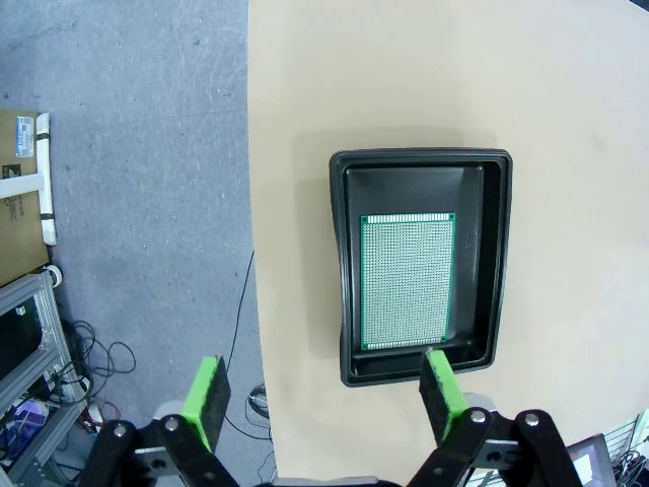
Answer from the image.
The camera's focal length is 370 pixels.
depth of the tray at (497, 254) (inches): 10.7
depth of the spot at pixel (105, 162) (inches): 43.8
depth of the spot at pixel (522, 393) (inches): 13.8
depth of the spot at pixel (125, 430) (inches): 3.5
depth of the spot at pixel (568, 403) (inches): 14.6
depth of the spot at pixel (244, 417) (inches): 55.8
